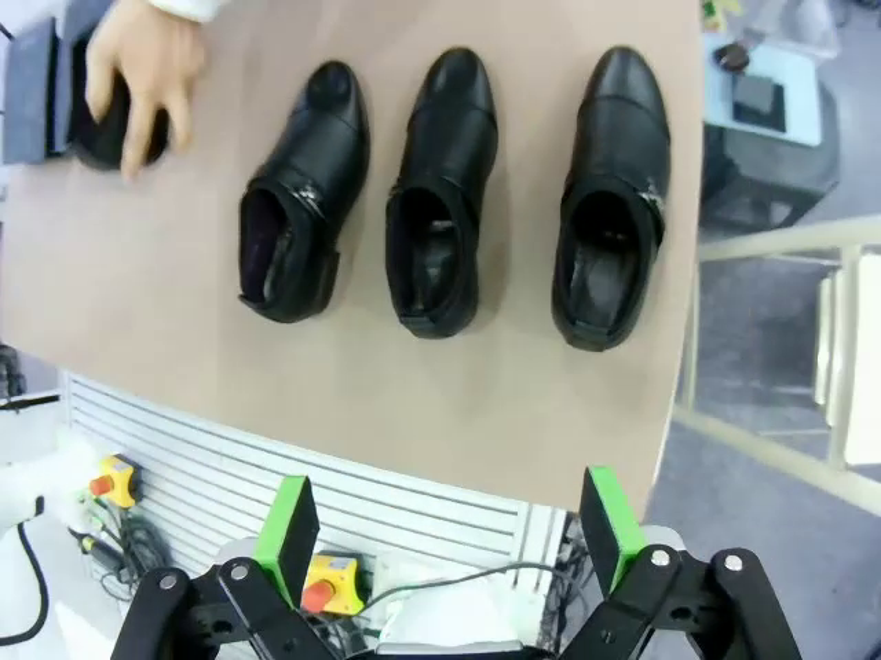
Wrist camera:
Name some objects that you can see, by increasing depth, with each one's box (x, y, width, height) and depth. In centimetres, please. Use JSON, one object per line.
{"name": "white metal chair", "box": [673, 216, 208, 300], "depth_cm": 55.0}
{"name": "light blue tray", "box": [703, 33, 119, 114], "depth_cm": 68.5}

